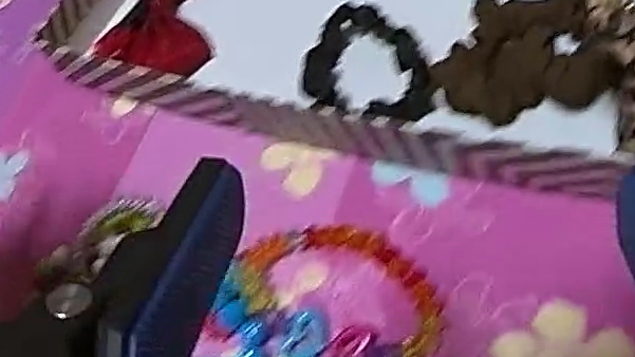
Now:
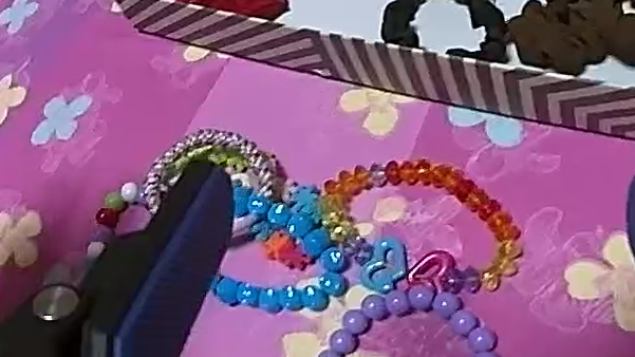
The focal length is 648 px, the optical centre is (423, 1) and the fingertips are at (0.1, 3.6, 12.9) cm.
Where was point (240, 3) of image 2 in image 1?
[161, 55]
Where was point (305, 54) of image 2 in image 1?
[222, 110]
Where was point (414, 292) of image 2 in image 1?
out of view
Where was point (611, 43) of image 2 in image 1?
[544, 88]
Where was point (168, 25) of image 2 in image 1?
[95, 78]
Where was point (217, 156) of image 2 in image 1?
[136, 218]
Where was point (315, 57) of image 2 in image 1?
[232, 114]
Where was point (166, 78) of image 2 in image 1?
[95, 135]
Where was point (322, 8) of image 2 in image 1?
[246, 57]
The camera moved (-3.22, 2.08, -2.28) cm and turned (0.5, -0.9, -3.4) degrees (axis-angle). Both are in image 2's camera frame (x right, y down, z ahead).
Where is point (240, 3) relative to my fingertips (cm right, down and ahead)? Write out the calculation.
Same point in image 1: (161, 55)
Lens distortion: too large to triangulate
Estimated depth ≈ 33.8 cm
Right of the camera ≈ -9.8 cm
Down from the camera ≈ 0.1 cm
From the fingertips = (right, down, depth) − fingertips = (-9.8, 0.1, 33.8) − (0.1, 3.6, 12.9) = (-9.9, -3.5, 20.9) cm
Would the fingertips close on that exact spot? no
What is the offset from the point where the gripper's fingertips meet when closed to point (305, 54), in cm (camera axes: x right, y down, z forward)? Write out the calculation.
Same point in image 1: (222, 110)
Lens distortion: too large to triangulate
Estimated depth ≈ 29.7 cm
Right of the camera = (x − centre x) × depth / focal length = (305 − 423) × 29.7 / 648 = -5.4 cm
Down from the camera = (y − centre y) × depth / focal length = (54 − 1) × 29.7 / 648 = 2.4 cm
From the fingertips = (right, down, depth) − fingertips = (-5.4, 2.4, 29.7) − (0.1, 3.6, 12.9) = (-5.5, -1.2, 16.8) cm
Would the fingertips close on that exact spot? no
